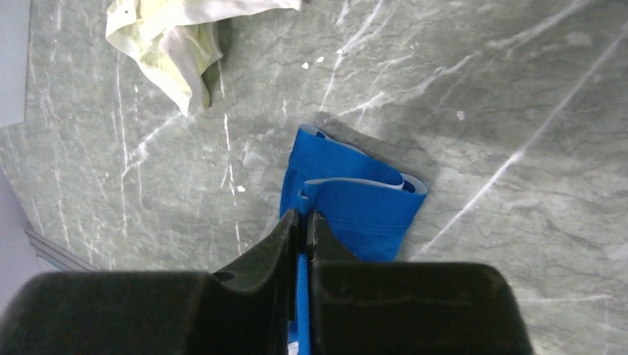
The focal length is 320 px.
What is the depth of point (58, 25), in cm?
29.2
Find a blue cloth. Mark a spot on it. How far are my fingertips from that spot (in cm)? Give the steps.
Where the fingertips would meet: at (307, 216), depth: about 14.9 cm
Blue cloth: at (341, 184), depth: about 16.9 cm
Ahead = object depth - fingertip depth = 16.9 - 14.9 = 2.0 cm
Right of the fingertips: about 1.7 cm
Down from the fingertips: about -1.4 cm
Total distance = sqrt(ahead^2 + right^2 + down^2) = sqrt(2.0^2 + 1.7^2 + (-1.4)^2) = 3.0 cm
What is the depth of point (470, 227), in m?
0.189
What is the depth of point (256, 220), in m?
0.277
